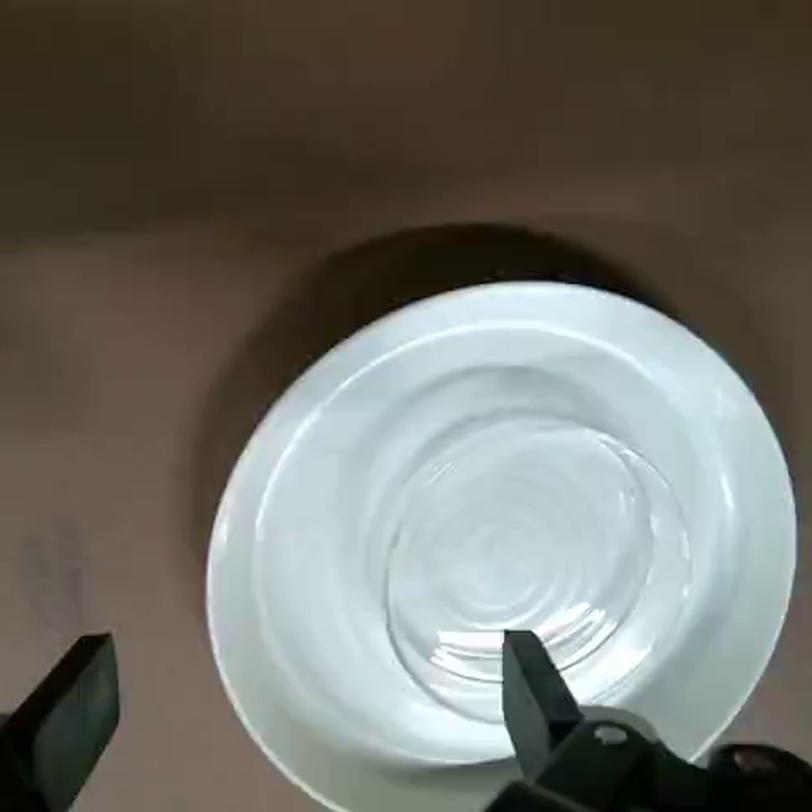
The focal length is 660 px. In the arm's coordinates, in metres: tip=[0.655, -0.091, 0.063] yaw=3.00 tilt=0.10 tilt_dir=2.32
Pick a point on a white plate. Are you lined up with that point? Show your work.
White plate: pixel (526, 455)
Spot straight below the gripper: (311, 556)
Error right in the picture ≈ 0.069 m
Error up in the picture ≈ 0.029 m
Picture right, in the arm's axes = (cos(yaw), sin(yaw)) = (cos(3.00), sin(3.00)) = (-0.990, 0.141)
Picture up, in the arm's axes = (-sin(yaw), cos(yaw)) = (-0.141, -0.990)
Move = error right · picture right + error up · picture up = 0.069 · (-0.990, 0.141) + 0.029 · (-0.141, -0.990) = (-0.072, -0.019) m
New position = tip + move = (0.655, -0.091) + (-0.072, -0.019) = (0.583, -0.110) m
Distance to move = √((-0.072)² + (-0.019)²) = 0.074 m
Lined up (within 0.02 m)? 0.074 ≥ 0.02, so no
